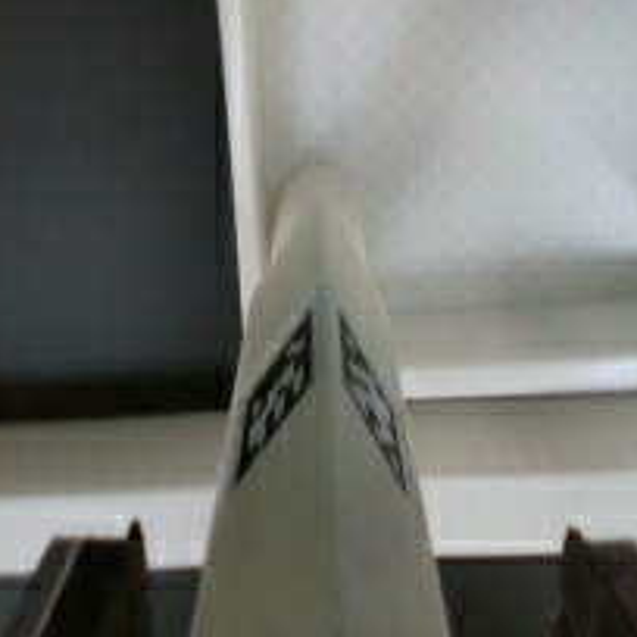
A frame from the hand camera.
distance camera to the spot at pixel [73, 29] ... 163 mm.
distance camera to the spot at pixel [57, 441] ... 192 mm.
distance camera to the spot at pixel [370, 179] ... 175 mm.
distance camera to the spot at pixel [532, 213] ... 178 mm.
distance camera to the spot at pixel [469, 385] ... 168 mm.
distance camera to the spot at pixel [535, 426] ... 188 mm.
